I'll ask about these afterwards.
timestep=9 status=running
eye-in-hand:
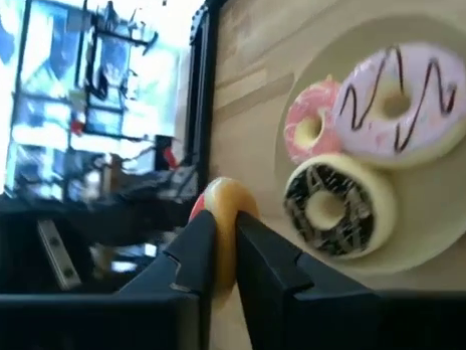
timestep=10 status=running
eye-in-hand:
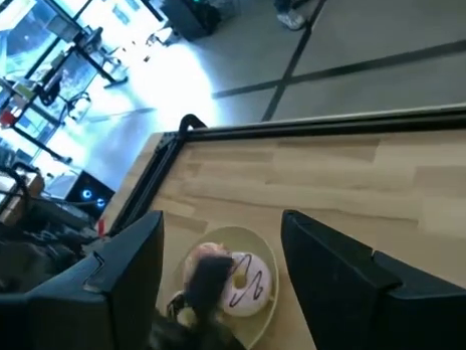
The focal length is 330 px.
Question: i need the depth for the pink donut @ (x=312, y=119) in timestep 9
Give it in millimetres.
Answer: 305 millimetres.

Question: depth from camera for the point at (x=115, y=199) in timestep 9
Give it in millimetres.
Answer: 467 millimetres.

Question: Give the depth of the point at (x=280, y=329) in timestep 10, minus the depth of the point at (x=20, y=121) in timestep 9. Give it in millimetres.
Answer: -3087 millimetres.

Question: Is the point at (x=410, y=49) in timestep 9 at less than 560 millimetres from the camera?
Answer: Yes.

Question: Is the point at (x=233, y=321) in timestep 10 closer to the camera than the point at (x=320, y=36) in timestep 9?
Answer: No.

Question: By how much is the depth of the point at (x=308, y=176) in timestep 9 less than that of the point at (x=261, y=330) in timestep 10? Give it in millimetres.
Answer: 136 millimetres.

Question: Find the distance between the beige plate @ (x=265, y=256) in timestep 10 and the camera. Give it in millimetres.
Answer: 449 millimetres.

